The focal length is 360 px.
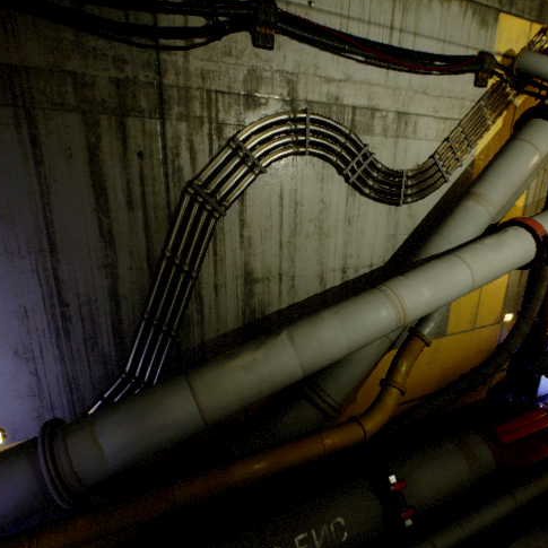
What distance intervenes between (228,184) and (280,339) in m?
1.60

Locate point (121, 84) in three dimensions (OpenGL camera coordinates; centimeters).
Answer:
(-126, 158, -314)

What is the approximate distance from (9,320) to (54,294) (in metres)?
0.40

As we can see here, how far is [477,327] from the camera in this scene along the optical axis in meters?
5.95

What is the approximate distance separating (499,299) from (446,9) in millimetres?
4429

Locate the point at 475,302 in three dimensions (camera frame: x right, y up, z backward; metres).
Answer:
(3.34, -0.47, -5.75)

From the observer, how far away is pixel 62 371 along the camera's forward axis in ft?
11.7

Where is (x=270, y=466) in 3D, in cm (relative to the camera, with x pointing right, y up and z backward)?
(-2, -187, -349)

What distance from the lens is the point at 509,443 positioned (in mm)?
5030

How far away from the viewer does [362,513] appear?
4.12 meters

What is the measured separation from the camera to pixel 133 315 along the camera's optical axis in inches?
145

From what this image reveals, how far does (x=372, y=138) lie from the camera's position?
4.19m

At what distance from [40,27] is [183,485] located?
12.6 ft

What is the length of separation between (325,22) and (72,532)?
16.5 ft

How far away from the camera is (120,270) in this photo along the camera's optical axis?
3524mm

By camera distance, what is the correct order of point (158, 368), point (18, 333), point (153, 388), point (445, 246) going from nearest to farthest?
point (153, 388) → point (18, 333) → point (158, 368) → point (445, 246)

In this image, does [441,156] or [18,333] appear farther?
[441,156]

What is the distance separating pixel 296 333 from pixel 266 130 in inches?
79.8

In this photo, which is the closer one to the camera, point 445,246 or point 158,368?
point 158,368

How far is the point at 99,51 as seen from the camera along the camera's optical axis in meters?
3.02

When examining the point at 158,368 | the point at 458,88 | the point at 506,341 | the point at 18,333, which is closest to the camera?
the point at 18,333

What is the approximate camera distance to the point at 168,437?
9.22 feet

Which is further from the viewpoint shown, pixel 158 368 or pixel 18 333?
pixel 158 368
